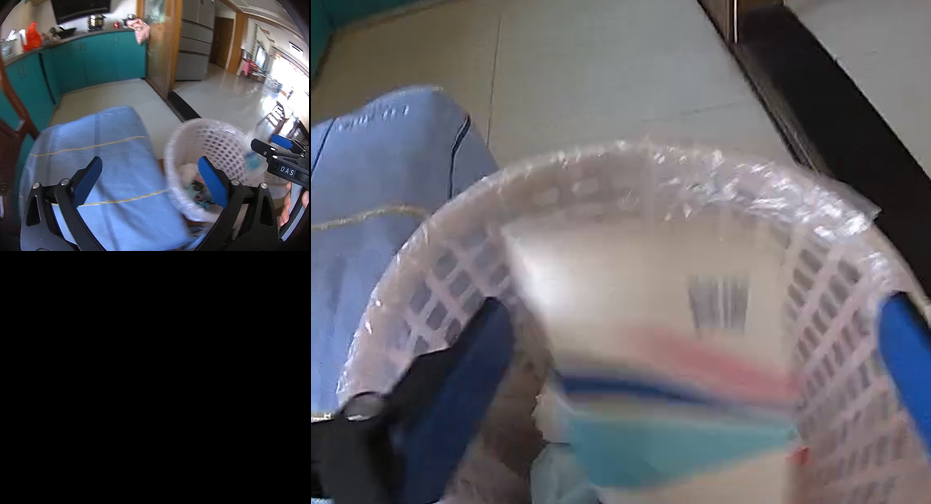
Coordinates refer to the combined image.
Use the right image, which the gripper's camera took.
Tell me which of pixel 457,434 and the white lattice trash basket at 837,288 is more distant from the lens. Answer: the white lattice trash basket at 837,288
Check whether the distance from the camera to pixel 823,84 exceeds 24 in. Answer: yes
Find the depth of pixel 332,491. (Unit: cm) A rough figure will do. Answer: 6 cm
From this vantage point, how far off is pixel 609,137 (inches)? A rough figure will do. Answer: 40 in
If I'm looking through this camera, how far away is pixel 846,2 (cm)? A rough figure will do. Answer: 125 cm
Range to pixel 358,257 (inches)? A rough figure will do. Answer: 13 in
